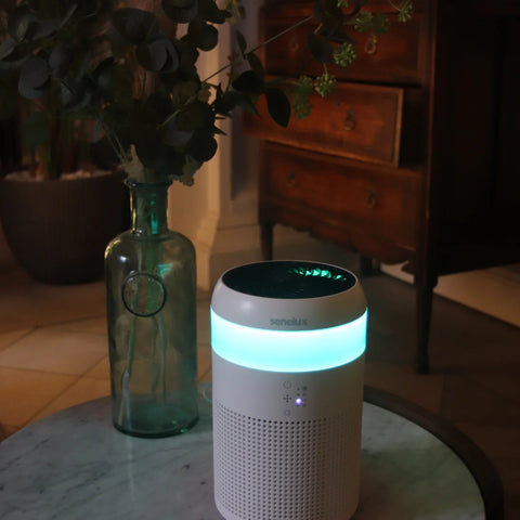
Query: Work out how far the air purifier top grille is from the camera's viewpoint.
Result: About 4.9 ft from the camera.
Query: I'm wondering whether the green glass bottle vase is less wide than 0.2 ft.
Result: Nope.
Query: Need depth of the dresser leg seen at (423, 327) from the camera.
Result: Estimated at 9.5 ft.
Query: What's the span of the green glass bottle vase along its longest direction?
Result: Looks like 1.1 ft.
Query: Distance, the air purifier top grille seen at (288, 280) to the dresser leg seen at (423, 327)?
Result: Looks like 4.8 ft.
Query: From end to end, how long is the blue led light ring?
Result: That's around 0.6 ft.
